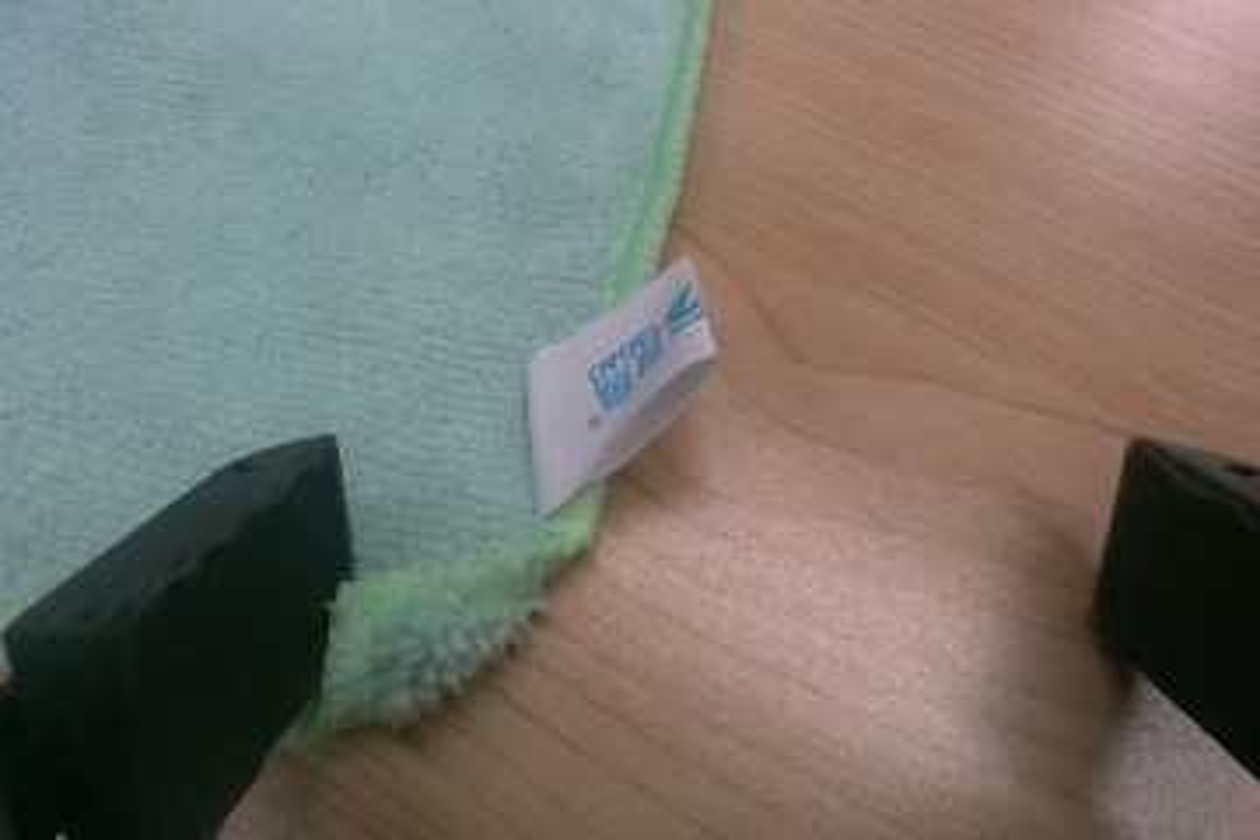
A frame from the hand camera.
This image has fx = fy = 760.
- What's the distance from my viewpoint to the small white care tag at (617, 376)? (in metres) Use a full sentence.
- The estimated depth of the small white care tag at (617, 376) from the camera is 0.092 metres.
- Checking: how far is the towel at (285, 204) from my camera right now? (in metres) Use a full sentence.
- In this image, the depth of the towel at (285, 204) is roughly 0.124 metres.
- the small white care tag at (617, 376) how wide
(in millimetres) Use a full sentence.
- The small white care tag at (617, 376) is approximately 16 millimetres in width.
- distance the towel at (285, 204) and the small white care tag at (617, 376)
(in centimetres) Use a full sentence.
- A straight line from the towel at (285, 204) to the small white care tag at (617, 376) would be 7.1 centimetres long.
